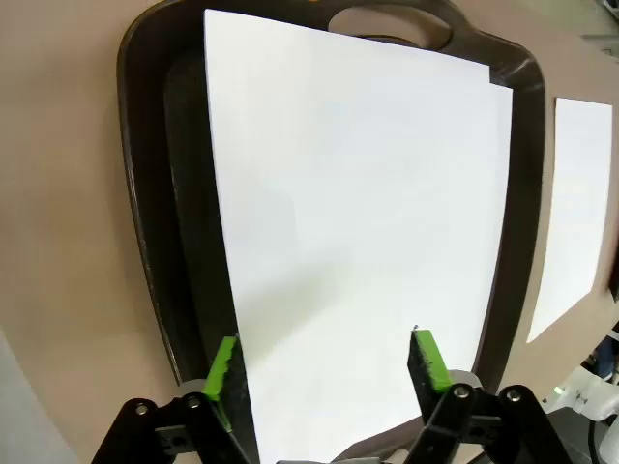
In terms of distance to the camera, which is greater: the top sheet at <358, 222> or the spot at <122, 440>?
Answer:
I'd go with the top sheet at <358, 222>.
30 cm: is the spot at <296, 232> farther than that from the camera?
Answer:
no
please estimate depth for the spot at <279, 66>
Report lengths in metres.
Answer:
The depth is 0.160 m.
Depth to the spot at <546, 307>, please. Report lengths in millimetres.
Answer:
About 381 mm from the camera.
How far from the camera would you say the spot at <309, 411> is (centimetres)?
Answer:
Around 24.5 cm.
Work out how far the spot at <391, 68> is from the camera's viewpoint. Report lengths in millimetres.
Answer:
About 186 mm.
